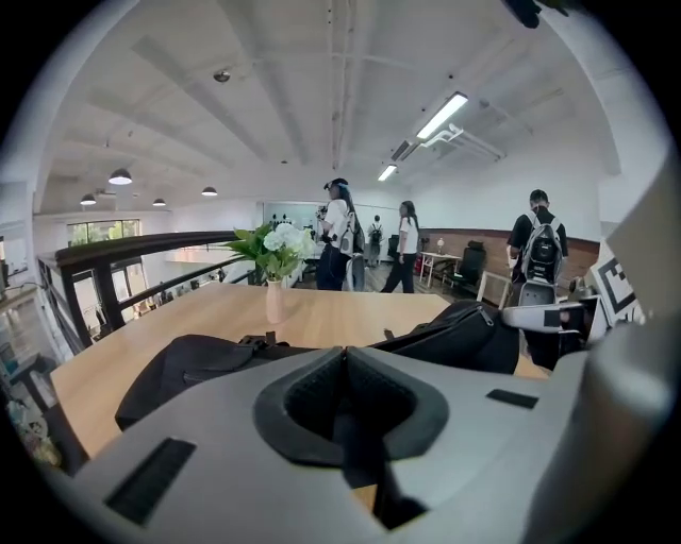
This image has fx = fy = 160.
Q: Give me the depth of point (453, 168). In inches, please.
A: 115.9 in
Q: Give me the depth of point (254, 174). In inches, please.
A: 182.0 in
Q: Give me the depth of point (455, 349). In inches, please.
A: 5.6 in
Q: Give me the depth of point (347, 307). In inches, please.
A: 22.8 in
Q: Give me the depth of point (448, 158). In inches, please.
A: 115.4 in
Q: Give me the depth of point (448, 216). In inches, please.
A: 132.3 in
